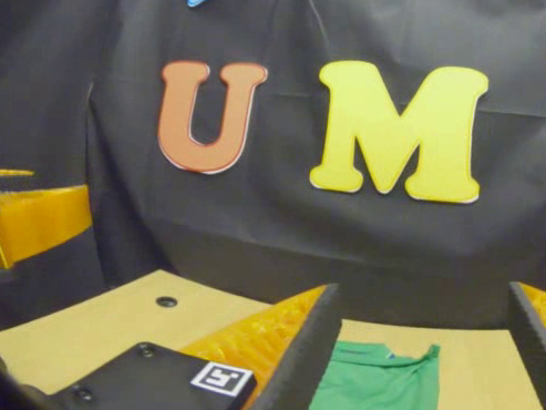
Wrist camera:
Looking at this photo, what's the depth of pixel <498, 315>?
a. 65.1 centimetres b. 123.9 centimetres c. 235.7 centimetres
a

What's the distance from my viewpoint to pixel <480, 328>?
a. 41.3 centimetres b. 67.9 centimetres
b

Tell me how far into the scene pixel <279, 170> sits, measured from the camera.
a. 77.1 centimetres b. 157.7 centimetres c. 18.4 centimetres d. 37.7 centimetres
a

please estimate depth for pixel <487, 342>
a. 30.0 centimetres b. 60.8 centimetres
b

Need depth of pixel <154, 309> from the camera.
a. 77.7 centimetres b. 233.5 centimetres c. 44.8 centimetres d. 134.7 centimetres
a

